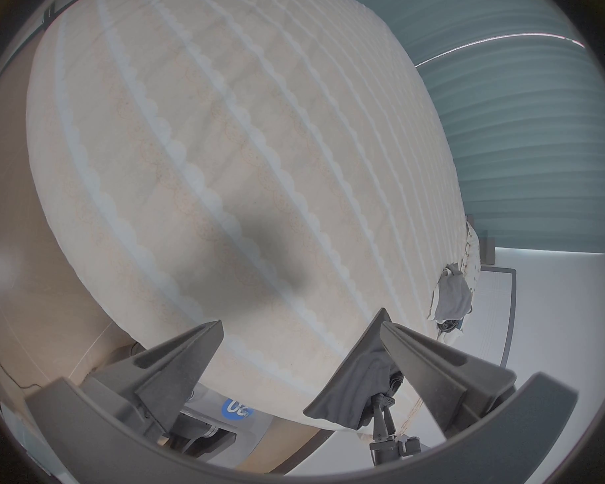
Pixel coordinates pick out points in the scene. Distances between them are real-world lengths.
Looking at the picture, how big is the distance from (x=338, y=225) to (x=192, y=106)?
0.215 m

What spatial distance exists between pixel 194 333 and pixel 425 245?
0.528 metres

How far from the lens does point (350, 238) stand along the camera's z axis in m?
0.238

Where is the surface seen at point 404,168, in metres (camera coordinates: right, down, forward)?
(0.232, -0.167, 0.340)

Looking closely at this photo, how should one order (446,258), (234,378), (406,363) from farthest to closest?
1. (446,258)
2. (234,378)
3. (406,363)

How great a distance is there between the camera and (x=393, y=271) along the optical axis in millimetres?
314

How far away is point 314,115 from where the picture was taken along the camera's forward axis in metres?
0.198

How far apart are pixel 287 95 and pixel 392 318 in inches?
17.13

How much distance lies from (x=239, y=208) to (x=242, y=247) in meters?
0.036

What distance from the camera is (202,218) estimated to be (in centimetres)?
13.5

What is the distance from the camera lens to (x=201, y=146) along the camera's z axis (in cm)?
13.1

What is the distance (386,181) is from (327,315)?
0.255 meters

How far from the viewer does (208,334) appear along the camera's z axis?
0.069 meters

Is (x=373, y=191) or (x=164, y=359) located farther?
(x=373, y=191)

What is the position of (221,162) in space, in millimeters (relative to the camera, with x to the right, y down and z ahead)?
(-75, -74, 142)

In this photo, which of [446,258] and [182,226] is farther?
[446,258]

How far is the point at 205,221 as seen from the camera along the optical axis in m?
0.137

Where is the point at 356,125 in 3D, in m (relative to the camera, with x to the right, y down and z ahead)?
(0.089, -0.191, 0.244)

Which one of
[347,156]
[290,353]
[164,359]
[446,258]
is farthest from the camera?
[446,258]

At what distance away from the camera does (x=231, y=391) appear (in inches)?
5.86

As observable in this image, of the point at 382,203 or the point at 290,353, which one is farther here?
the point at 382,203

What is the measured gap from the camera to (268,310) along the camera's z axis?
0.171m

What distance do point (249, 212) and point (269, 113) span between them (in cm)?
11.7
